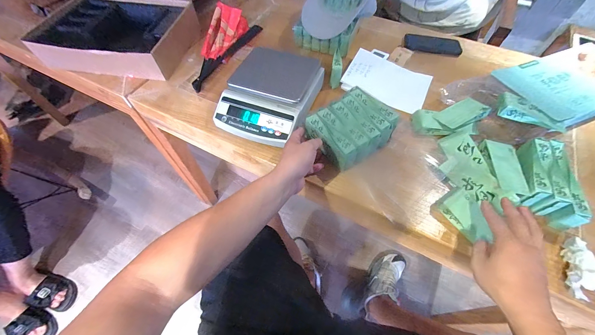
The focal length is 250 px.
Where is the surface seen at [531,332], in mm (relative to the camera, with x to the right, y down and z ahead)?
(281, 198, 301)

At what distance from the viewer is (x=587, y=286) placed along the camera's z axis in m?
0.409

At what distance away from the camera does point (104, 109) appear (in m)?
1.554

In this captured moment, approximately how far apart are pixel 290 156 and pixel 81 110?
5.751 feet

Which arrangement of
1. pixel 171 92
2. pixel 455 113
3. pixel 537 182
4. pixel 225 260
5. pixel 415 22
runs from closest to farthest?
pixel 225 260 < pixel 537 182 < pixel 455 113 < pixel 171 92 < pixel 415 22

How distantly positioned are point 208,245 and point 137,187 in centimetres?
118.4

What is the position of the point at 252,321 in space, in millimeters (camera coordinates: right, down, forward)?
(-86, 297, 484)

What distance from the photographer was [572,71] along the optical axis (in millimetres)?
636

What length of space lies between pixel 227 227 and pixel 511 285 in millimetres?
388

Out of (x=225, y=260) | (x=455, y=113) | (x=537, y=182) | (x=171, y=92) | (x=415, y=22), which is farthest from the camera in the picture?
(x=415, y=22)

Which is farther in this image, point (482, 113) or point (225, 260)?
point (482, 113)

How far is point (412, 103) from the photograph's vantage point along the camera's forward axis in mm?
642

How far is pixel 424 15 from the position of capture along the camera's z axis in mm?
1223

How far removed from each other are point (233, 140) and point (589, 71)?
35.98 inches

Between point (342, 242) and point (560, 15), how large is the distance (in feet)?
5.479

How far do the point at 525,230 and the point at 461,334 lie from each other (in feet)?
1.514

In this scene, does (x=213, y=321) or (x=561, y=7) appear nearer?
(x=213, y=321)

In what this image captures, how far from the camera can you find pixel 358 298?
0.956 m

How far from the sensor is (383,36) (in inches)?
32.01

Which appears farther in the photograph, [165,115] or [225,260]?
[165,115]

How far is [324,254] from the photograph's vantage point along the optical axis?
1.140 meters

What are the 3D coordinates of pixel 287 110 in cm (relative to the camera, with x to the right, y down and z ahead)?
(-2.1, -12.6, 55.0)

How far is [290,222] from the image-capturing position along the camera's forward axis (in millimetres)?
1200
